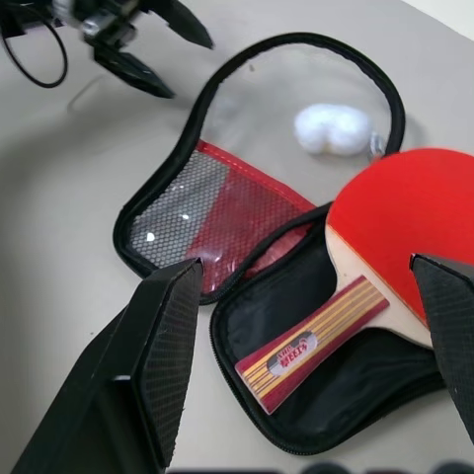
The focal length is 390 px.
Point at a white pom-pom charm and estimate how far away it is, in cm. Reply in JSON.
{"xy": [333, 128], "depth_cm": 31.5}
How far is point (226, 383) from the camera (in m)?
0.244
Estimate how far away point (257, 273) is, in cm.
26.3
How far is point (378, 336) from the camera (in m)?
0.222
